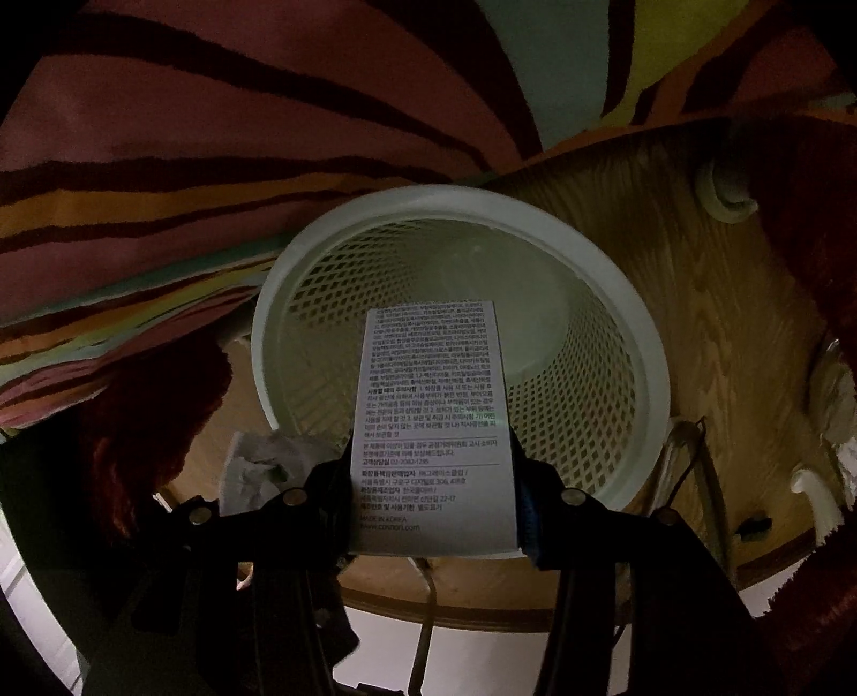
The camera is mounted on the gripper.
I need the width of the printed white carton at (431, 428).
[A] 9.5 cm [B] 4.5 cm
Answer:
B
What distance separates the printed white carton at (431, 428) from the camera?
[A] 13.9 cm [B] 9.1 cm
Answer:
B
